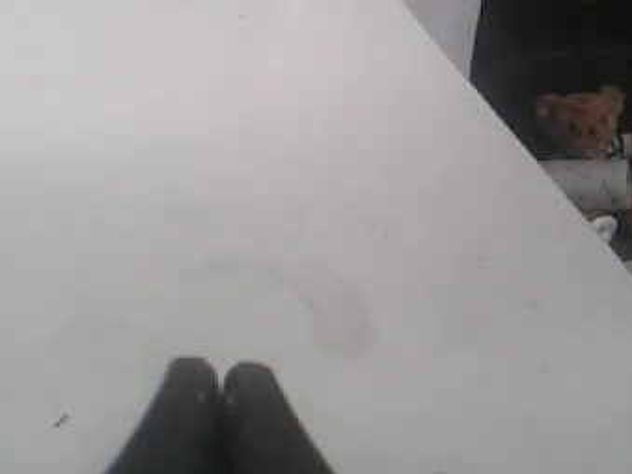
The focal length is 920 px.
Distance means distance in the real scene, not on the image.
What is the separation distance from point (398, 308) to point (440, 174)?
116 millimetres

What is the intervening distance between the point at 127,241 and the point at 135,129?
10.8 centimetres

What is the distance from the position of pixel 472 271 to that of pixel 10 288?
21.4 centimetres

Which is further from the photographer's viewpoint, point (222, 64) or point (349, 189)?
point (222, 64)

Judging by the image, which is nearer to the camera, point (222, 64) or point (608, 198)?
point (222, 64)

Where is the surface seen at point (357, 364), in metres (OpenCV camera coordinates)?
(0.016, 0.052, 0.386)

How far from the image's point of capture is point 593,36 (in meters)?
2.09

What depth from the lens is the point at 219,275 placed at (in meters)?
0.43

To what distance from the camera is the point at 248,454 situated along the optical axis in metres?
0.09

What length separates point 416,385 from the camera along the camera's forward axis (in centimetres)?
37.8

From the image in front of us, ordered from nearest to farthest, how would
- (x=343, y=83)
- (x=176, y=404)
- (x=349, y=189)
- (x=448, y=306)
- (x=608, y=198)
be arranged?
(x=176, y=404) < (x=448, y=306) < (x=349, y=189) < (x=343, y=83) < (x=608, y=198)

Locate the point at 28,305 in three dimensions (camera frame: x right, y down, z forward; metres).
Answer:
(-0.128, 0.031, 0.402)

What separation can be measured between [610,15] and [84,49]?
176.0 cm

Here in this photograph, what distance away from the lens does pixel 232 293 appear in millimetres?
416

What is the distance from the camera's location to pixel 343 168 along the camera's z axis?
50.4 cm

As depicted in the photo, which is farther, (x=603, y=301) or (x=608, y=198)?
(x=608, y=198)

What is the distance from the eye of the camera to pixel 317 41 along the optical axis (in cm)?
63.4

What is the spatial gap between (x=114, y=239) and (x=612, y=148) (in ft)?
4.37

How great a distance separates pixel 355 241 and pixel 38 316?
0.509ft

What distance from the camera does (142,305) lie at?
16.02 inches

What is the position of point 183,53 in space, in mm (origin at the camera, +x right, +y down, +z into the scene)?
(-89, -125, 612)

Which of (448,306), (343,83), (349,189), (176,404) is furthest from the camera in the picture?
(343,83)

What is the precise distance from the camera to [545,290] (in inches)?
16.97
